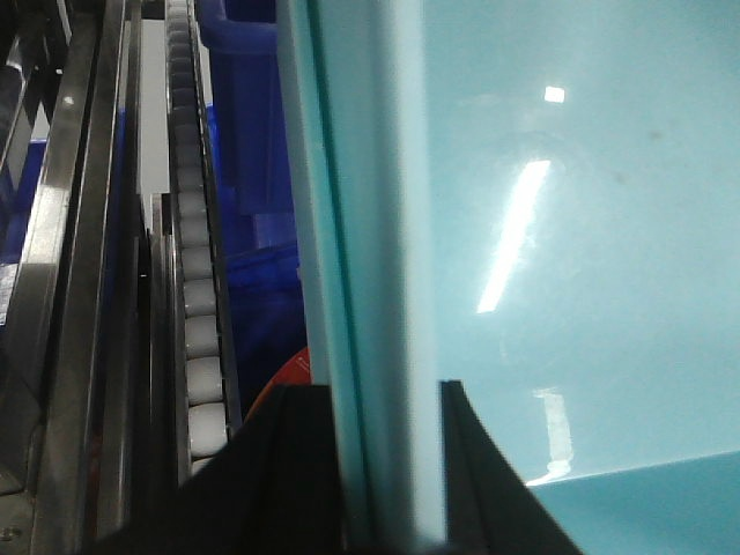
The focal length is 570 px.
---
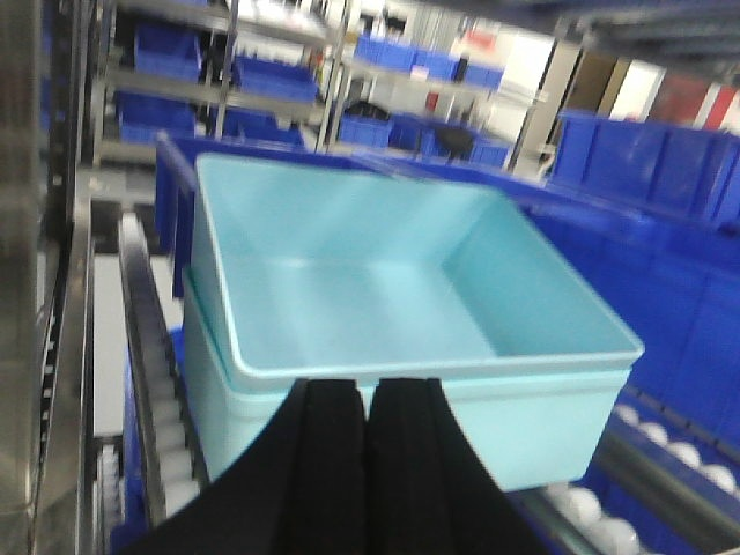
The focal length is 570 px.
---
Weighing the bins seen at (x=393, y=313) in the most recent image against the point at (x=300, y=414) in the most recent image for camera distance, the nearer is the point at (x=300, y=414) in the most recent image.
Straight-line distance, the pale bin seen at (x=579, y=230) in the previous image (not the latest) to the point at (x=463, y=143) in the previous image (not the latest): 5 cm.
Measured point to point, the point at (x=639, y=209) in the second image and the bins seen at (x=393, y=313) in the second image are 65 cm apart.
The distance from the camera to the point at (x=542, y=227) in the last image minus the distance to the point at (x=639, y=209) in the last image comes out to -22 cm.
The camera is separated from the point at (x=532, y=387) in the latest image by 40 cm.
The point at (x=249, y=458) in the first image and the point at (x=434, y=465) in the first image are 3 cm apart.
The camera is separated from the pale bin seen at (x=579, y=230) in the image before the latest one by 19 cm.
